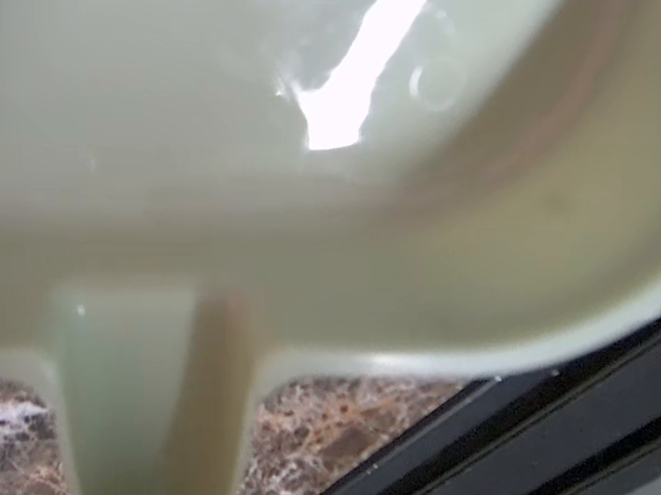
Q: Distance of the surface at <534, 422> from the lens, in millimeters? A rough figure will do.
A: 159 millimeters
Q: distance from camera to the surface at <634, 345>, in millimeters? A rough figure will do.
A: 149 millimeters
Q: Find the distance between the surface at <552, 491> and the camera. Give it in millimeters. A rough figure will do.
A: 179 millimeters
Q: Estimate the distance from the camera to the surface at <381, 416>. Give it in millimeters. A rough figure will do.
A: 150 millimeters
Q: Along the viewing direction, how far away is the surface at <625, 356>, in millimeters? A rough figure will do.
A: 150 millimeters
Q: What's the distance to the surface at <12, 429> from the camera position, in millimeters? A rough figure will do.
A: 132 millimeters
